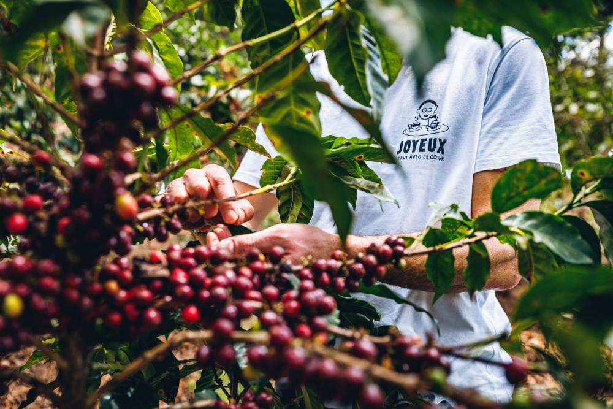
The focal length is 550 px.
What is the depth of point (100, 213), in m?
0.460
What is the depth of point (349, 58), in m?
0.610
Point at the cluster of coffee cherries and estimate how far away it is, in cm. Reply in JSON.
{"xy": [123, 100], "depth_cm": 44.1}
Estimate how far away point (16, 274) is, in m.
0.445
